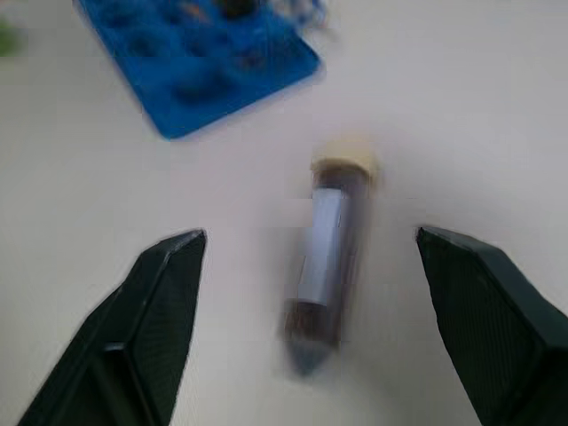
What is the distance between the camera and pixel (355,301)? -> approx. 17.3 cm
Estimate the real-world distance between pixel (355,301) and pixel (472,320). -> approx. 10.3 cm
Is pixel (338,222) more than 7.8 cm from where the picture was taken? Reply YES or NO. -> YES
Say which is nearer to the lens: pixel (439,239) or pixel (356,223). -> pixel (439,239)
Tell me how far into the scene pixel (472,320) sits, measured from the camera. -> approx. 7.3 cm
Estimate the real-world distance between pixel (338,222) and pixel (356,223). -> approx. 0.9 cm
